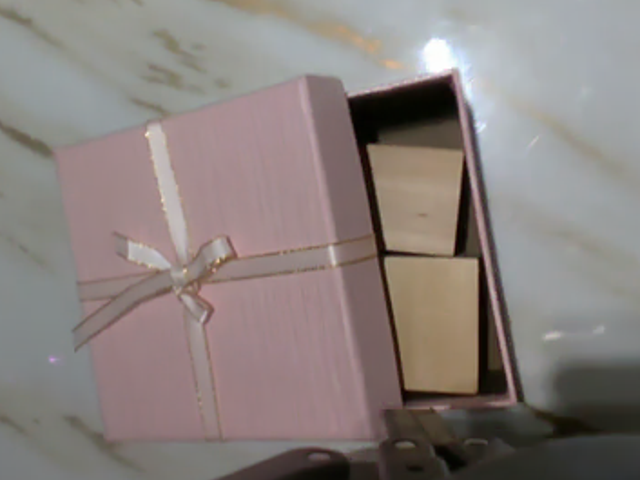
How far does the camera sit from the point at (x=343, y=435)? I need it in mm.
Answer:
335 mm
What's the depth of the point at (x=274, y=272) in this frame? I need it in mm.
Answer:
344 mm
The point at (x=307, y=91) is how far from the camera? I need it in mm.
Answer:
329 mm
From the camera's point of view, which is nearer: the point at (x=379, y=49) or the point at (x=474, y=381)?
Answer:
the point at (x=474, y=381)
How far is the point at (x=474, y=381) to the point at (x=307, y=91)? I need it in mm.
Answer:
146 mm
